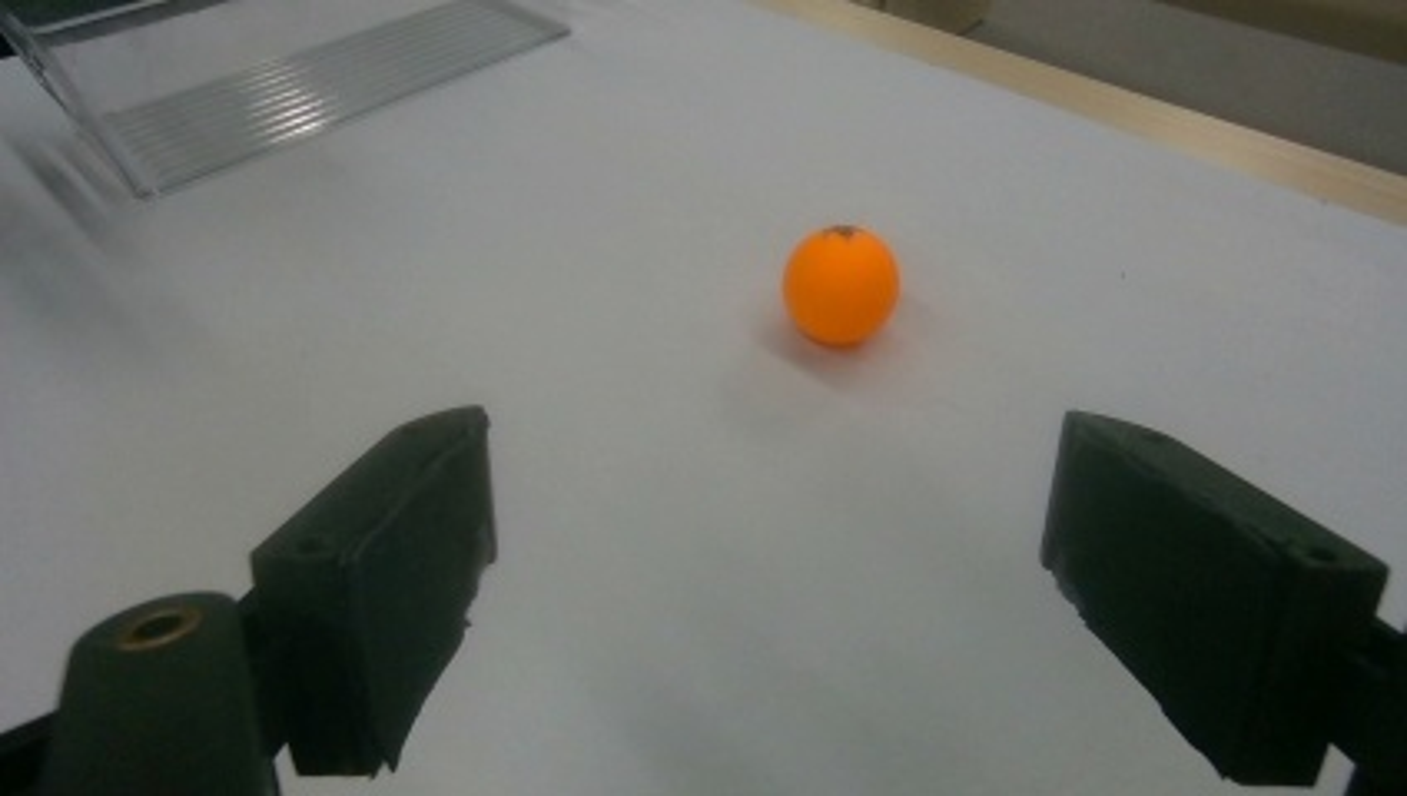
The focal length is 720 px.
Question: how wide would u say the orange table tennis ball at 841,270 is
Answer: Something like 3.7cm.

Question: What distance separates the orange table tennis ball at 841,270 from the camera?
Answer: About 23.6cm from the camera.

